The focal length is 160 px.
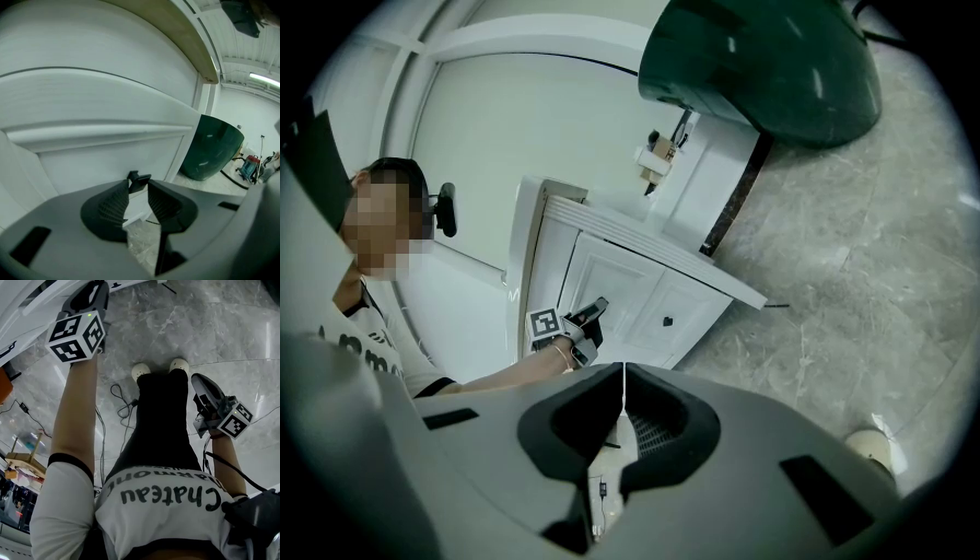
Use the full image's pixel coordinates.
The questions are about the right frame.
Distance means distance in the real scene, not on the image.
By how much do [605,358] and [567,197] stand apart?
538 mm

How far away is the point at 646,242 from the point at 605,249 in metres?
0.10

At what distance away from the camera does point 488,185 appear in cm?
78.8

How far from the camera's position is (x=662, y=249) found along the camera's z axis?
0.39 m

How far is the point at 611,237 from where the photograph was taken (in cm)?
36.5

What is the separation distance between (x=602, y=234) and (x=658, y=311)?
10.36 inches

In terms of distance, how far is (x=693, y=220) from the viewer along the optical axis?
2.522 ft

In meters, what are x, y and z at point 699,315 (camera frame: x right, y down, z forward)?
(0.218, 0.106, 0.486)

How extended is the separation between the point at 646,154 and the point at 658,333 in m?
0.77

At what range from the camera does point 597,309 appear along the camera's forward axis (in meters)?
0.38

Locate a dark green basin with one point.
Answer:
(761, 67)

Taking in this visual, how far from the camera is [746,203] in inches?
27.18

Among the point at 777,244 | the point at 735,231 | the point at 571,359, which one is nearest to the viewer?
the point at 571,359

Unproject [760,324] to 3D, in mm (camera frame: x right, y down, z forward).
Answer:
(450, 148, 477)

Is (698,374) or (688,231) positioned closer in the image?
(698,374)

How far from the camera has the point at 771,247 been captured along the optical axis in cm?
51.1

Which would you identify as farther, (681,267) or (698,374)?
(698,374)

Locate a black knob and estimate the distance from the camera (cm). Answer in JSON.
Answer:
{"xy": [666, 322], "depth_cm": 47.6}

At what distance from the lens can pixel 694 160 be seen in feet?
2.08
